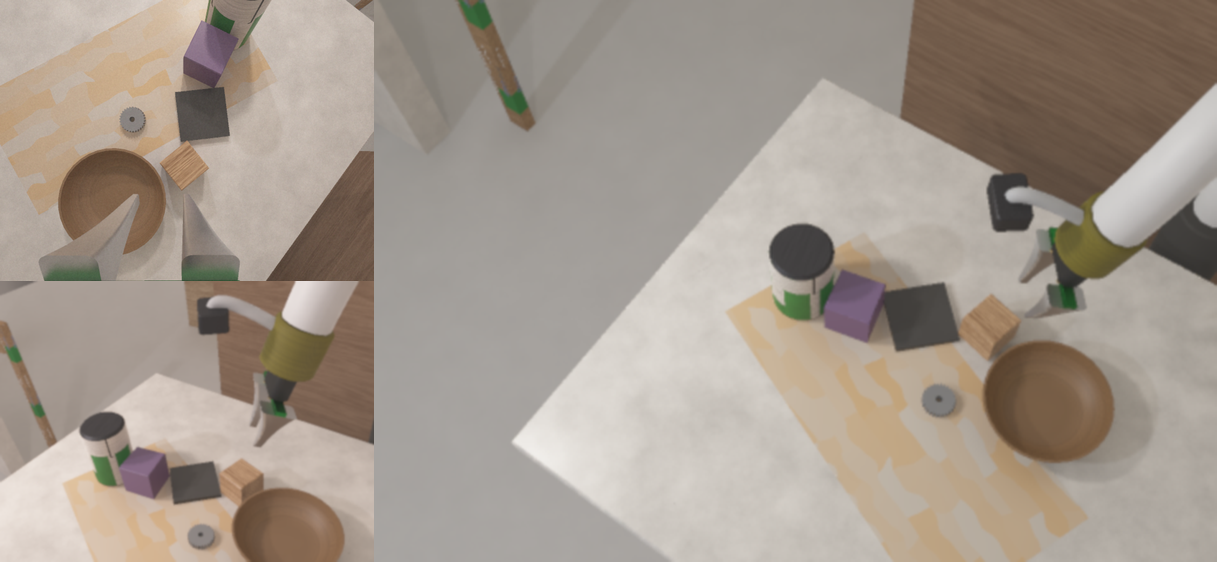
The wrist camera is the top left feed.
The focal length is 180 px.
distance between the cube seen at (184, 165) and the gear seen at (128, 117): 4.5 inches
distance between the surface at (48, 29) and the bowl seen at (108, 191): 10.7 inches
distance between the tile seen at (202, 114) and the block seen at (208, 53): 3.3 inches
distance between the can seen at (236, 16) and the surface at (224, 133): 5.9 inches
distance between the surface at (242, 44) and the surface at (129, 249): 13.4 inches
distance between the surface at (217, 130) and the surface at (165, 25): 7.4 inches
